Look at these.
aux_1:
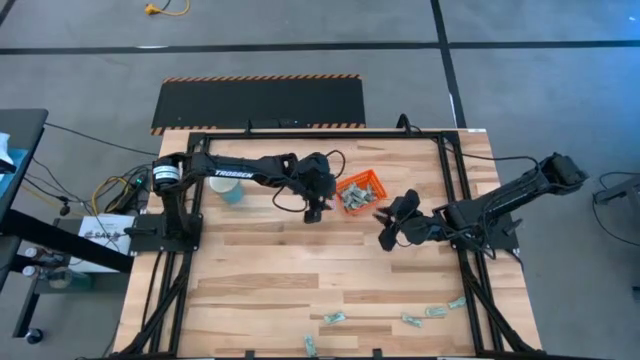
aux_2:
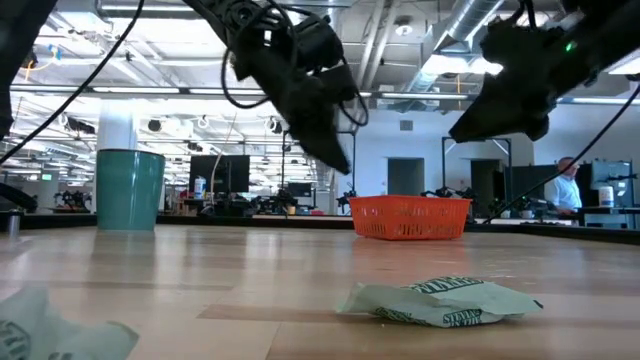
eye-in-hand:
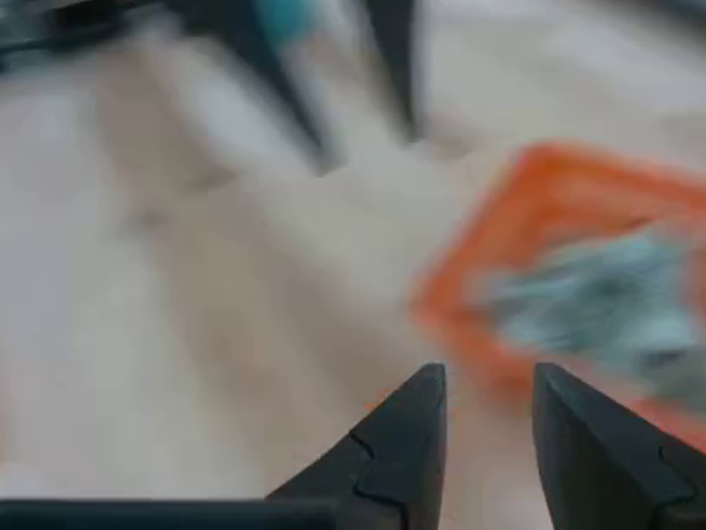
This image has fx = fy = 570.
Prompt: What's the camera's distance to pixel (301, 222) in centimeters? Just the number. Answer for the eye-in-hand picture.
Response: 35

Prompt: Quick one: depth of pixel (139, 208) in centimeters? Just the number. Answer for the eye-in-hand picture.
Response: 39

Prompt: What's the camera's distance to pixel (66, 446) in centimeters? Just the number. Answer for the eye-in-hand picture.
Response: 28

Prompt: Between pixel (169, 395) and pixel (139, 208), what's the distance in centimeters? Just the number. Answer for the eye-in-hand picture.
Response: 15

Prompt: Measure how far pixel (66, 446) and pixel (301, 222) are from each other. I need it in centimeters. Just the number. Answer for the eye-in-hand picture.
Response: 16

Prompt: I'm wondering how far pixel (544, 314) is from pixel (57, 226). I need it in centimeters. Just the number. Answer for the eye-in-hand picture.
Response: 32

